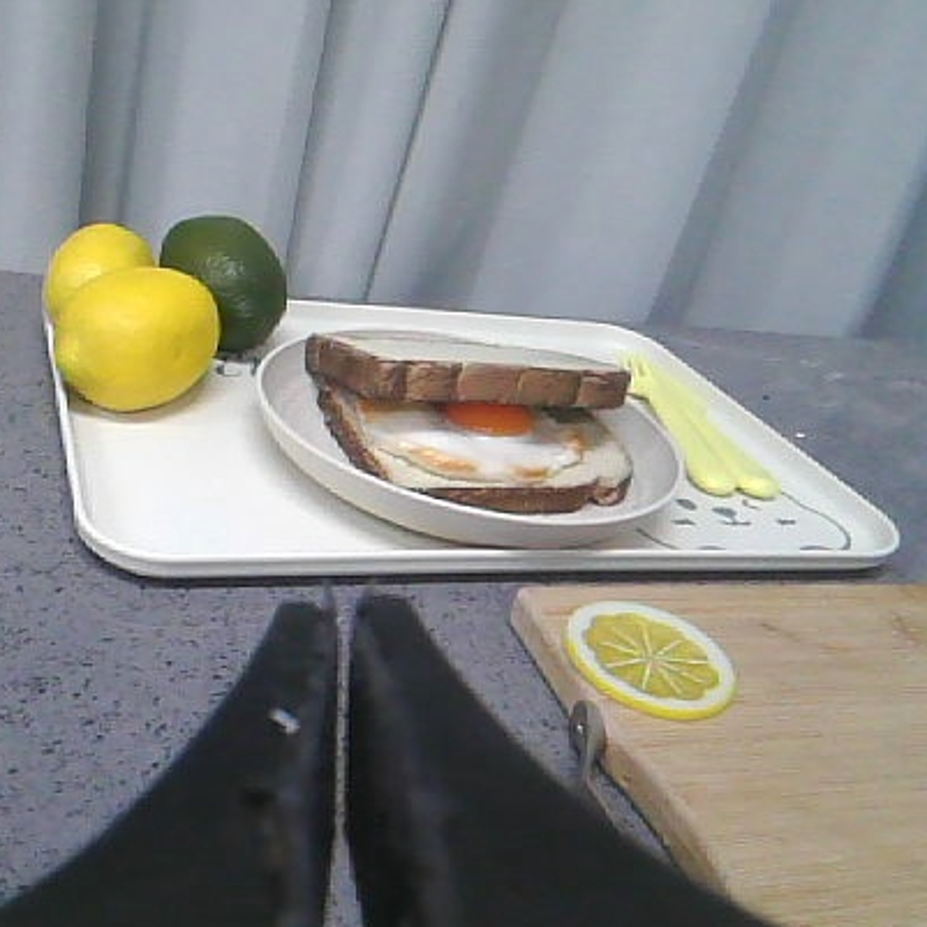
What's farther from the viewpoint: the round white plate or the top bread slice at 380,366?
round white plate

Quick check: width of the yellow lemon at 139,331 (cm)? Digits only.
7.5

